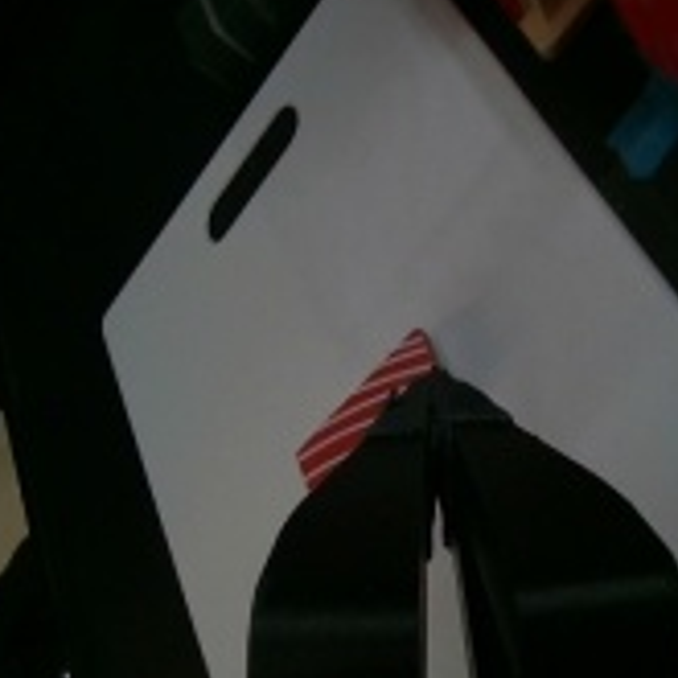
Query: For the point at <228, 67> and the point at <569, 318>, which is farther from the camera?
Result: The point at <228, 67>.
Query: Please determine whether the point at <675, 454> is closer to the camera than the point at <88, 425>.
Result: Yes.
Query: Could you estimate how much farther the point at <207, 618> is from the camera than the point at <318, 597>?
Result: 27.0 cm.
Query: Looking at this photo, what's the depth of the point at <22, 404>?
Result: 49.4 cm.
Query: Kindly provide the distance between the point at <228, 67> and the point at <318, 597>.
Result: 37.2 cm.
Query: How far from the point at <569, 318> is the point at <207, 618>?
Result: 21.7 cm.
